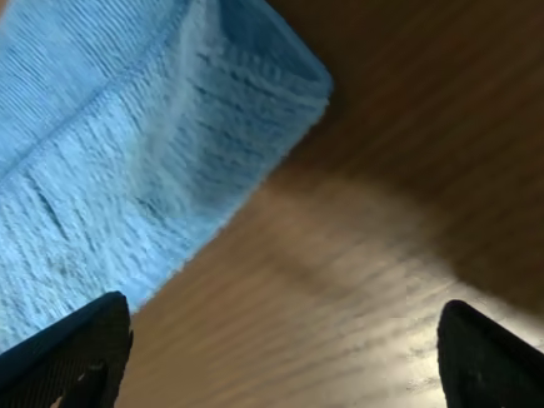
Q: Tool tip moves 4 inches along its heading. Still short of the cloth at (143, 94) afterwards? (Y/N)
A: N
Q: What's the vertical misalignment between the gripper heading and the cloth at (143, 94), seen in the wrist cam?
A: Approximately 1.6 inches up.
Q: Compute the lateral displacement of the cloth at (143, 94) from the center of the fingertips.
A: 1.9 inches to the left to line up with the cloth at (143, 94).
